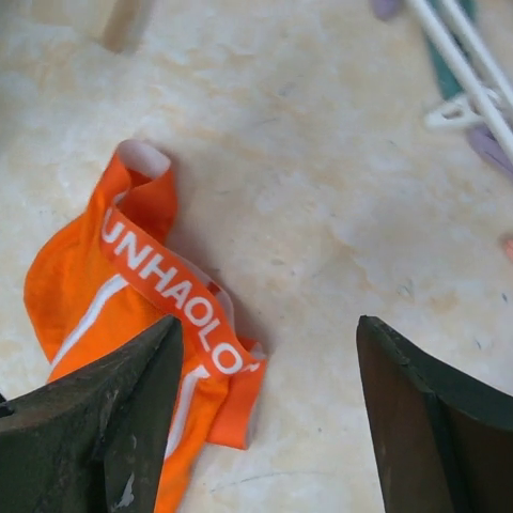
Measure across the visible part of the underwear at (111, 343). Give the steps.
Physical size ≈ 12.5 cm
Endpoints: (50, 373), (223, 290)
Size in the image = √((223 − 50)² + (373 − 290)²) = 192 px
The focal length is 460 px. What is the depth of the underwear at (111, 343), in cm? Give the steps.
Distance from the camera = focal length × physical size / size in the image = 460 × 12.5 / 192 = 29.9 cm
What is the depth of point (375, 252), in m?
0.31
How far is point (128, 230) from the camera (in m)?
0.27
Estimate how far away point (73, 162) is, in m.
0.34
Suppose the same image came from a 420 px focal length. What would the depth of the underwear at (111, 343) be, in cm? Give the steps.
Distance from the camera = focal length × physical size / size in the image = 420 × 12.5 / 192 = 27.3 cm
